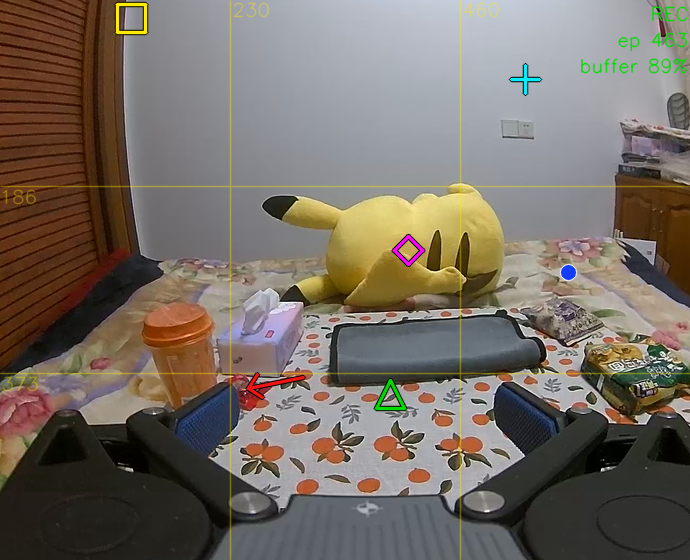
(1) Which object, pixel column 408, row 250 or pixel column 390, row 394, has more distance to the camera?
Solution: pixel column 408, row 250
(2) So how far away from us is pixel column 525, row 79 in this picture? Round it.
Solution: 64 inches
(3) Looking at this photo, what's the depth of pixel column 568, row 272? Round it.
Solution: 37 inches
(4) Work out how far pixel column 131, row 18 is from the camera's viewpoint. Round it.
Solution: 62 inches
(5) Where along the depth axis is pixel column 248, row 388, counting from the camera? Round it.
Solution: 19 inches
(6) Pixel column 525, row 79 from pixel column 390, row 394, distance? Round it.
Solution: 71 inches
